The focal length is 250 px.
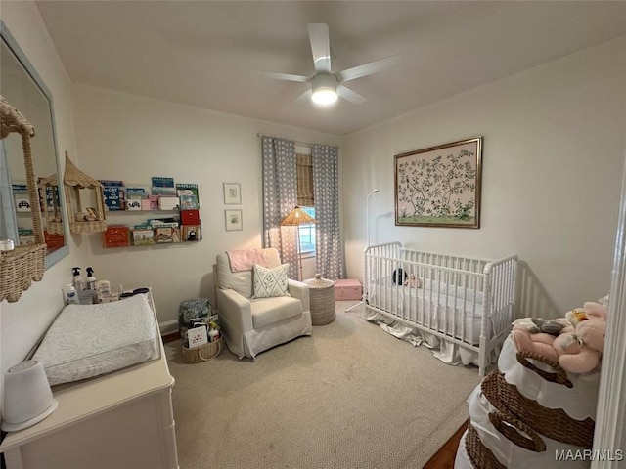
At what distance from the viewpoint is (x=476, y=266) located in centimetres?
265

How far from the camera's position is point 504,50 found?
1882 millimetres

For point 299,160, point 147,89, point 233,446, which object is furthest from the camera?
point 299,160

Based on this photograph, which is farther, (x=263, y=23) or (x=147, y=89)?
(x=147, y=89)

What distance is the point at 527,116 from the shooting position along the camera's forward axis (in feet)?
7.33

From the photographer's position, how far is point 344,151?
4070 millimetres

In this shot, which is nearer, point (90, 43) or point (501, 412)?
point (501, 412)

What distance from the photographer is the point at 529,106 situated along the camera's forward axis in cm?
221

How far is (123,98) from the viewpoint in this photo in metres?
2.45

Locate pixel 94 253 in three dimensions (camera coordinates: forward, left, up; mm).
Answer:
(2434, 2093, -183)

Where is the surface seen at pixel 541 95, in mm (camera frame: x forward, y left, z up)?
(2139, -1922, 1173)

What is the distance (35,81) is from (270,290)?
86.9 inches

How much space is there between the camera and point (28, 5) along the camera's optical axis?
1306 millimetres

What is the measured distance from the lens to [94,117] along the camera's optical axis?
2342 millimetres

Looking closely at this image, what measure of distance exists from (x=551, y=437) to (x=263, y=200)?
10.1ft

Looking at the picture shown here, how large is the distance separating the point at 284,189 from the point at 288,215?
1.32ft

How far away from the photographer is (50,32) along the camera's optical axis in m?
1.60

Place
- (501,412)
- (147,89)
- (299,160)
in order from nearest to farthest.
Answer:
1. (501,412)
2. (147,89)
3. (299,160)

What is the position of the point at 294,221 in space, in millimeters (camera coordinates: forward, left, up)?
(3086, 220, 160)

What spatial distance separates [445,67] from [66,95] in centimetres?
311

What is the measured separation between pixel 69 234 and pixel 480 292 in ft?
11.6

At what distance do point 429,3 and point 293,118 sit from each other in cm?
200

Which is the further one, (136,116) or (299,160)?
(299,160)
